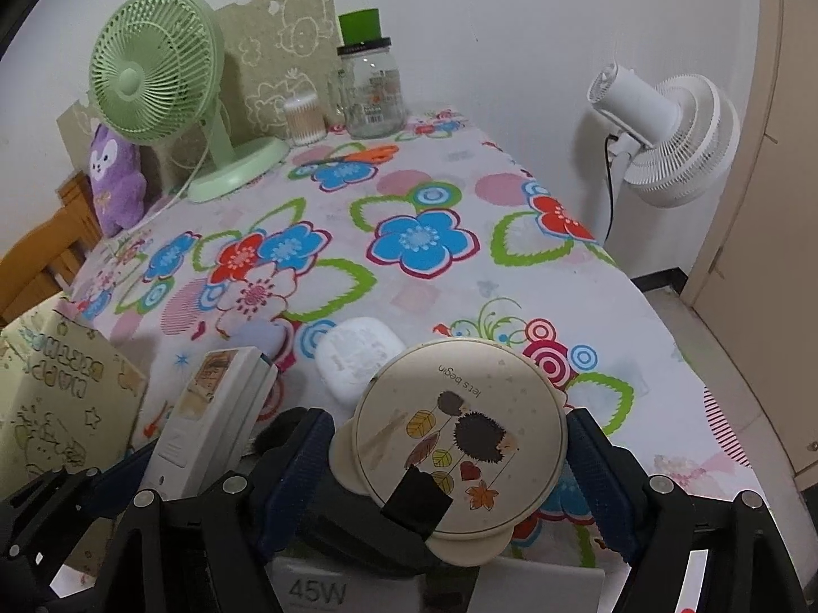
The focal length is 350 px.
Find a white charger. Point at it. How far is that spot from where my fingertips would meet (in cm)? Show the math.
Where the fingertips would meet: at (450, 417), depth ≈ 12.9 cm
White charger: at (358, 346), depth ≈ 16.7 cm
Ahead = object depth - fingertip depth = 16.7 - 12.9 = 3.8 cm
Right of the fingertips ≈ -4.5 cm
Down from the fingertips ≈ -2.5 cm
Total distance = √(ahead² + right² + down²) = √(3.8² + (-4.5)² + (-2.5)²) = 6.4 cm
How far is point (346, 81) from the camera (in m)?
0.360
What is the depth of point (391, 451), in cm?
10.8
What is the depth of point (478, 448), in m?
0.107
